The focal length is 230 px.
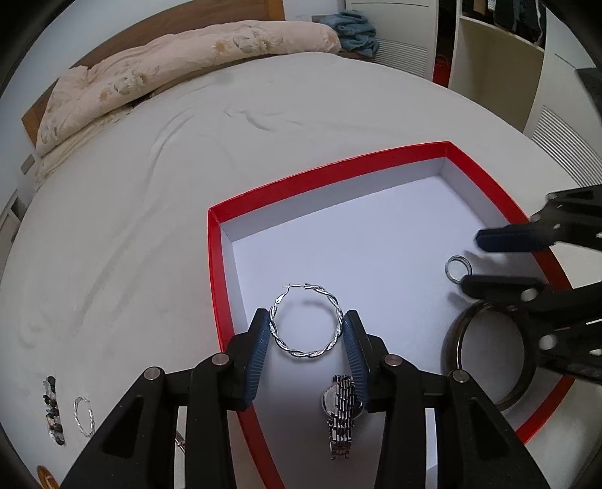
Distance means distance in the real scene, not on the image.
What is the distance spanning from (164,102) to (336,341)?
837 millimetres

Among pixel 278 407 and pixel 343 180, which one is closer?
pixel 278 407

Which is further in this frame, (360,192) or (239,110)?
(239,110)

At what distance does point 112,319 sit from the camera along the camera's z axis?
0.14 m

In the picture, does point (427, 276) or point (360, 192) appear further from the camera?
point (360, 192)

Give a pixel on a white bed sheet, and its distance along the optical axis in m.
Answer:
(158, 210), 0.205 m

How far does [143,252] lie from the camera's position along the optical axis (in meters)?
0.17

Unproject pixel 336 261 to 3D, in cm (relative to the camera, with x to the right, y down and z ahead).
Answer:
(2.0, 0.4, 14.9)

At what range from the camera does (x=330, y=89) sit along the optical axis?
14.38 inches

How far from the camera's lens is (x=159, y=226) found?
0.627 ft

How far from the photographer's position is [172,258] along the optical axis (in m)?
0.17

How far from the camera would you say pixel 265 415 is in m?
0.10

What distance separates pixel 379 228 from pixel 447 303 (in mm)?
71

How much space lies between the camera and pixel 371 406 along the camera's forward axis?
6.4 centimetres

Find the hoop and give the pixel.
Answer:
(306, 321)

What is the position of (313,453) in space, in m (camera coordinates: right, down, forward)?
(0.004, 0.103, 0.087)

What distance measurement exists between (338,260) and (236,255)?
72 mm

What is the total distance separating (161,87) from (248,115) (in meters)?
0.83

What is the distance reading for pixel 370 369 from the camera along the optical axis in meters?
0.07
